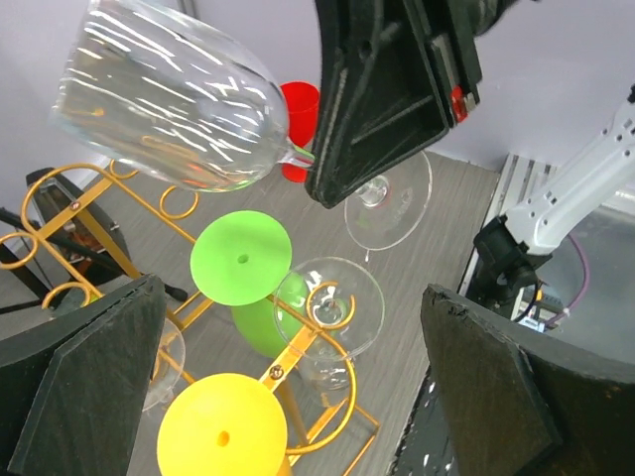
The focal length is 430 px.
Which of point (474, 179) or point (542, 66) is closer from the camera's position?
point (542, 66)

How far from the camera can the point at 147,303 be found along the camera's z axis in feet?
0.43

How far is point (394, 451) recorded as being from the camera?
54.6 centimetres

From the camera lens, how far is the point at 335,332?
0.939 feet

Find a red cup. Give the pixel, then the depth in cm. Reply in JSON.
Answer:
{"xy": [300, 109], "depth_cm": 74.3}

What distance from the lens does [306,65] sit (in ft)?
2.99

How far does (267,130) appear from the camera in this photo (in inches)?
7.22

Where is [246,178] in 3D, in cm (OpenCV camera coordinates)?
(-3.1, -2.6, 18.8)

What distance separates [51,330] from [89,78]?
0.321ft

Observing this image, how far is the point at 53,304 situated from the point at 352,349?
0.57 metres

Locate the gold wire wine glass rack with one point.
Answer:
(310, 349)

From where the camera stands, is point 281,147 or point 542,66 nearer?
point 281,147

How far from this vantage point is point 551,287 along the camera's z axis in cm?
68.4

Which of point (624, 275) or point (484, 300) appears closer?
point (484, 300)

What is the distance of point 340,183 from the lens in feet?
0.77

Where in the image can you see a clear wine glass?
(169, 93)

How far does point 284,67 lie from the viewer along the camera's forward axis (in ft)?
3.08

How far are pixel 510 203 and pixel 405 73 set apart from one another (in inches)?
24.84

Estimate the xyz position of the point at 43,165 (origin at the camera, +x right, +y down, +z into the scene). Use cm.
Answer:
(-49.7, -13.2, 75.3)

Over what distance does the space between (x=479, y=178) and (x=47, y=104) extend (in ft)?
2.59
